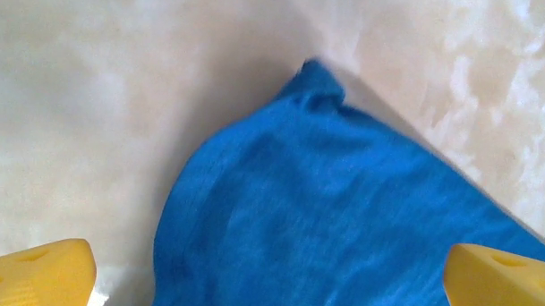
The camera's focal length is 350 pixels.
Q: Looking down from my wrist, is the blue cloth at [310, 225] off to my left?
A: no
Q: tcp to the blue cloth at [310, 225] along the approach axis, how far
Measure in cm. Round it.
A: 6
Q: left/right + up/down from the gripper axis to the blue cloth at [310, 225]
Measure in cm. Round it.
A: right 2 / down 4
